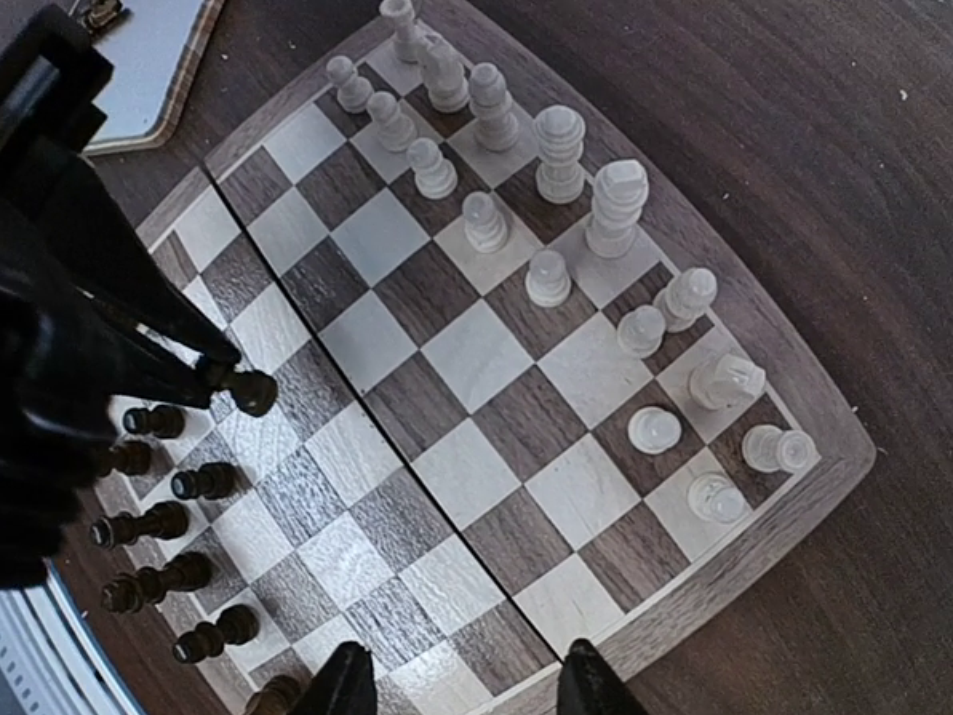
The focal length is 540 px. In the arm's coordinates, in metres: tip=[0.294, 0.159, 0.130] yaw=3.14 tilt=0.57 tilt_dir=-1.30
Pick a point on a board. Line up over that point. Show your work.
Board: pixel (470, 522)
Where the gripper would land: (509, 563)
Offset right in the picture: about -0.014 m
Offset up in the picture: about 0.015 m
Picture right, in the arm's axes = (cos(yaw), sin(yaw)) = (cos(3.14), sin(3.14)) = (-1.000, 0.002)
Picture up, in the arm's axes = (-sin(yaw), cos(yaw)) = (-0.002, -1.000)
Move = offset right * picture right + offset up * picture up = -0.014 * (-1.000, 0.002) + 0.015 * (-0.002, -1.000) = (0.014, -0.015) m
Goal = tip + move = (0.294, 0.159) + (0.014, -0.015) = (0.308, 0.144) m
Length of the move = sqrt(0.014^2 + (-0.015)^2) = 0.021 m
Lined up before the move (within 0.02 m)? 0.021 >= 0.02, so no
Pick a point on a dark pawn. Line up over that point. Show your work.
Dark pawn: pixel (235, 627)
Where the gripper would land: (509, 563)
Offset right in the picture: about -0.109 m
Offset up in the picture: about -0.032 m
Picture right, in the arm's axes = (cos(yaw), sin(yaw)) = (cos(3.14), sin(3.14)) = (-1.000, 0.002)
Picture up, in the arm's axes = (-sin(yaw), cos(yaw)) = (-0.002, -1.000)
Move = offset right * picture right + offset up * picture up = -0.109 * (-1.000, 0.002) + (-0.032) * (-0.002, -1.000) = (0.109, 0.032) m
Goal = tip + move = (0.294, 0.159) + (0.109, 0.032) = (0.403, 0.191) m
Length of the move = sqrt(0.109^2 + 0.032^2) = 0.114 m
Lined up before the move (within 0.02 m)? 0.114 >= 0.02, so no
